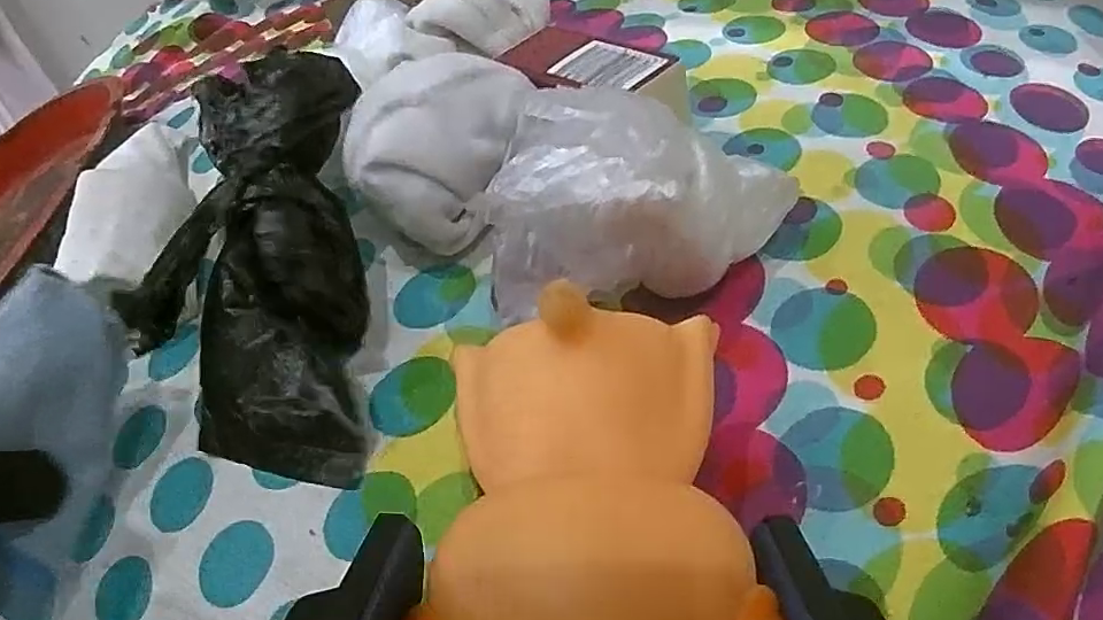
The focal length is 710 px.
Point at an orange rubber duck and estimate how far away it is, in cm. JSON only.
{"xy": [594, 613], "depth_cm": 8.6}
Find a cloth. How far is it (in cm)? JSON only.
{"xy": [427, 137], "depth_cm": 17.9}
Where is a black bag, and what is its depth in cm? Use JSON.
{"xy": [287, 287], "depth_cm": 17.1}
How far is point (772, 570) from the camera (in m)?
0.10
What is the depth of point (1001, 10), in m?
0.22
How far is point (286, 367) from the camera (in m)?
0.17
